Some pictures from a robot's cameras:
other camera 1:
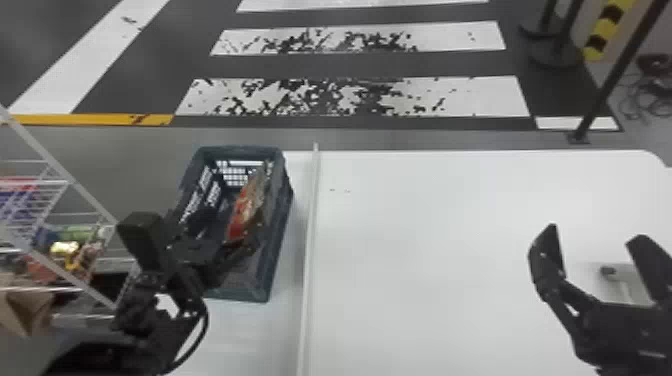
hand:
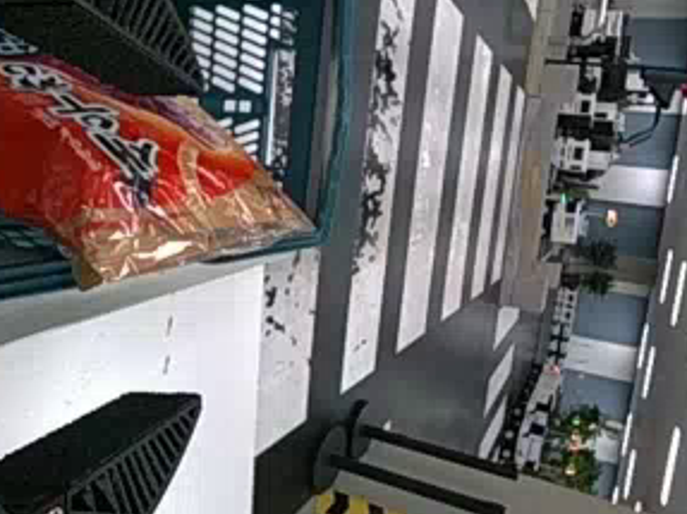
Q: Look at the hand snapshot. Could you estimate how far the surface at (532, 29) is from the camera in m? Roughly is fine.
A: 5.6 m.
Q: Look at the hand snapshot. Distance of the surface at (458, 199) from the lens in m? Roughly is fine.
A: 4.0 m.
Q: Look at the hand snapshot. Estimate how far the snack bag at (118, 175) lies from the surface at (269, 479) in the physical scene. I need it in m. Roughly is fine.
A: 2.2 m.
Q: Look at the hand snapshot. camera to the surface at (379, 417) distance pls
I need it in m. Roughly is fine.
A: 3.2 m.
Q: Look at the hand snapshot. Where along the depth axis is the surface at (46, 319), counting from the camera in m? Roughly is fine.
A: 0.4 m.
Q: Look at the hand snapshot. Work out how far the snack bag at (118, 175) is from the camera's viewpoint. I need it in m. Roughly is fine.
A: 0.2 m.
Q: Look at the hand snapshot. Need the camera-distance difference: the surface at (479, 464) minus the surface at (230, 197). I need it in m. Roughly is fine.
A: 2.3 m.
